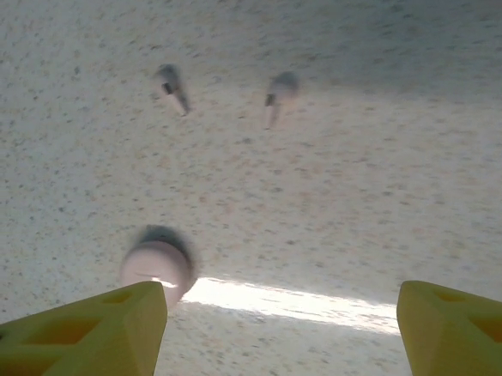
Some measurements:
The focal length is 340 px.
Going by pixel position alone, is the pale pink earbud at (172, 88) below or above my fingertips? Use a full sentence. In the photo, the pale pink earbud at (172, 88) is above the fingertips.
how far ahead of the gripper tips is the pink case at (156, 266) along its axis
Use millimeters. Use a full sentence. The gripper's remaining advance to be level with the pink case at (156, 266) is 105 millimeters.
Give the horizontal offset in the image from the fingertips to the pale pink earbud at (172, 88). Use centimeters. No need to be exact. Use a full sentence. Centering the tool tip on the pale pink earbud at (172, 88) calls for a sideways translation of 7 centimeters left.
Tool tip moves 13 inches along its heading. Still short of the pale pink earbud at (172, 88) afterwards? nope
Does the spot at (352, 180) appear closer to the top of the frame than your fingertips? Yep.
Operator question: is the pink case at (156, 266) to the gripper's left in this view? yep
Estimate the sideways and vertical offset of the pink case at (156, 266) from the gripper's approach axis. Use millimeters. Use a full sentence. Aligning the claw with the pink case at (156, 266) in the gripper's frame takes 82 millimeters left and 83 millimeters down.
